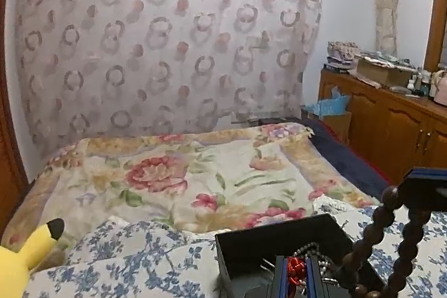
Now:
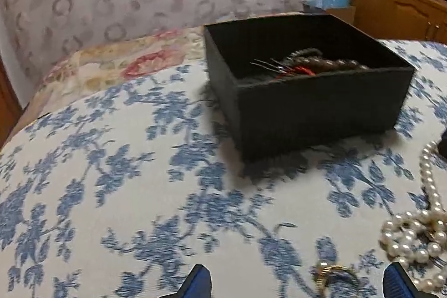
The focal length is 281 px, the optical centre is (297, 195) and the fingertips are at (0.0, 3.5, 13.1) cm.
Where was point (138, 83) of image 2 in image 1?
[156, 261]
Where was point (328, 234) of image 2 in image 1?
out of view
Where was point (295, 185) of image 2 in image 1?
out of view
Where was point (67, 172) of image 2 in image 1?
out of view
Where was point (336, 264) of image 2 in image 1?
out of view
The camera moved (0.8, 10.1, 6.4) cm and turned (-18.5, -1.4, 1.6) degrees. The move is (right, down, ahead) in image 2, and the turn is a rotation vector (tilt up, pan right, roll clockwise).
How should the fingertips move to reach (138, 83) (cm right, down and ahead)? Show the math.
In image 1: (156, 261)
Lens distortion: too large to triangulate
Estimated depth: about 24.1 cm
Right of the camera: about -16.5 cm
Down from the camera: about -11.6 cm
From the fingertips = (right, down, depth) - fingertips = (-16.5, -11.6, 24.1) - (0.0, 3.5, 13.1) = (-16.5, -15.1, 11.0) cm
Is that point where the fingertips would close? no
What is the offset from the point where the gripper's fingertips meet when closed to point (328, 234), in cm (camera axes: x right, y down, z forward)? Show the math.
In image 1: out of view, so can't triangulate
Estimated depth: about 15.2 cm
Right of the camera = (x - centre x) * depth / focal length = (328 - 297) * 15.2 / 281 = 1.7 cm
Down from the camera = (y - centre y) * depth / focal length = (234 - 195) * 15.2 / 281 = 2.1 cm
From the fingertips = (right, down, depth) - fingertips = (1.7, 2.1, 15.2) - (0.0, 3.5, 13.1) = (1.7, -1.4, 2.1) cm
Is that point where the fingertips would close? no
